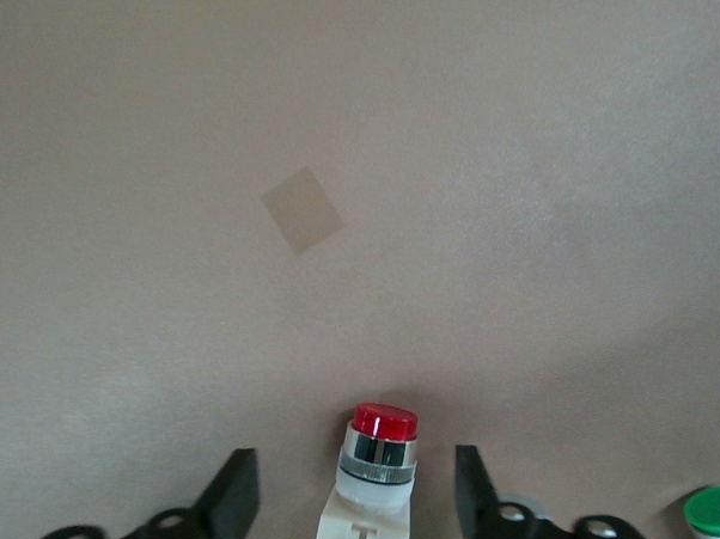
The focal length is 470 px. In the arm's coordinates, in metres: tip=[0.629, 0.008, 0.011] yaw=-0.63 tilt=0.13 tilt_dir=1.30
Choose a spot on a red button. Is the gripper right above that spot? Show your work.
Red button: at (372, 490)
Going straight down, the gripper lands at: (357, 467)
Error right in the picture ≈ 0.006 m
Error up in the picture ≈ -0.006 m
Picture right, in the arm's axes = (cos(yaw), sin(yaw)) = (cos(-0.63), sin(-0.63)) = (0.808, -0.589)
Picture up, in the arm's axes = (-sin(yaw), cos(yaw)) = (0.589, 0.808)
Move = error right × picture right + error up × picture up = 0.006 × (0.808, -0.589) + (-0.006) × (0.589, 0.808) = (0.001, -0.008) m
Goal = tip + move = (0.629, 0.008) + (0.001, -0.008) = (0.630, 0.000) m
Distance to move = √(0.001² + (-0.008)²) = 0.008 m
Lined up (within 0.02 m)? 0.008 < 0.02, so yes
